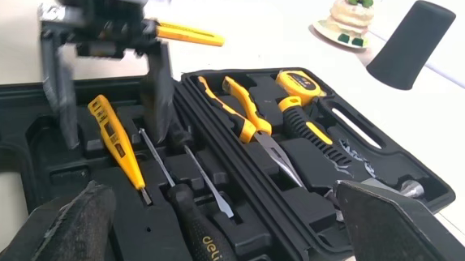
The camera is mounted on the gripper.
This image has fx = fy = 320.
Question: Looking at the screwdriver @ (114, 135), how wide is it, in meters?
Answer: 0.015m

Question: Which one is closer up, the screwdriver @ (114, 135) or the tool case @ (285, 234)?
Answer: the tool case

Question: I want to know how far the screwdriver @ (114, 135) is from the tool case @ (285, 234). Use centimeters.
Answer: 14.5cm

